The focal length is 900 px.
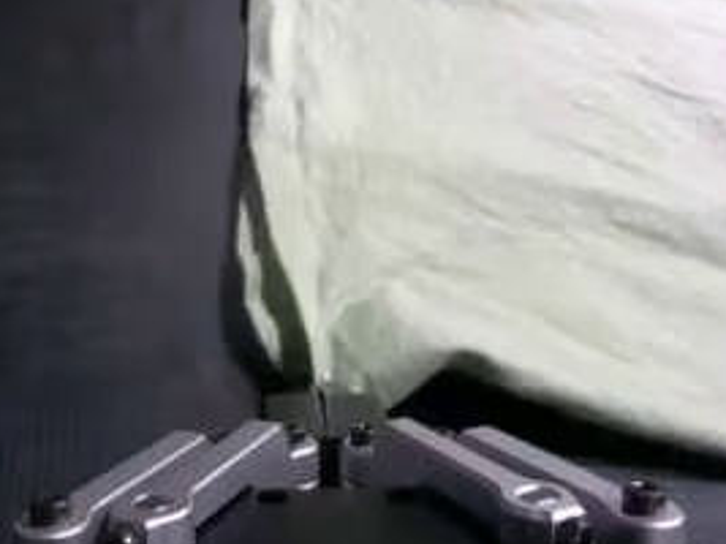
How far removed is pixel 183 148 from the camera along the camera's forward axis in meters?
0.303

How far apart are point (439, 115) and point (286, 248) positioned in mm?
120

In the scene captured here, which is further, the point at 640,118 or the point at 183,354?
the point at 640,118

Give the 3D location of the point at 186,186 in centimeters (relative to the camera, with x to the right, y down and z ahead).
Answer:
(-5.8, -2.8, 28.9)

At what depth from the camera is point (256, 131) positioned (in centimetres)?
30.9

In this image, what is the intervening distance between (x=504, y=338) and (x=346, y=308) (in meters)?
0.049

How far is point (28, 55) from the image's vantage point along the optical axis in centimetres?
31.7

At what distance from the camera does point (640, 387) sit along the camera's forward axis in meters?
0.268

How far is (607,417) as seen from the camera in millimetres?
275

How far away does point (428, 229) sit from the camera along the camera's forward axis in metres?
0.299

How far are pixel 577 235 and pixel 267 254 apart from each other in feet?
0.388

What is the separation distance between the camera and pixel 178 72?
33.8 centimetres

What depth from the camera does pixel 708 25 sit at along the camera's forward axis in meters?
0.517

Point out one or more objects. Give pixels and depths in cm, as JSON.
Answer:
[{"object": "shirt", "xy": [664, 153], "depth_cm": 38.7}]

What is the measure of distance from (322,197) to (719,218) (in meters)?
0.162

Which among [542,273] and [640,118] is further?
[640,118]

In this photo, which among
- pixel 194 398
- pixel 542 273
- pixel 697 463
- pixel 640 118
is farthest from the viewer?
pixel 640 118

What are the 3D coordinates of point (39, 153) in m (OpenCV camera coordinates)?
(-0.105, -0.038, 0.279)
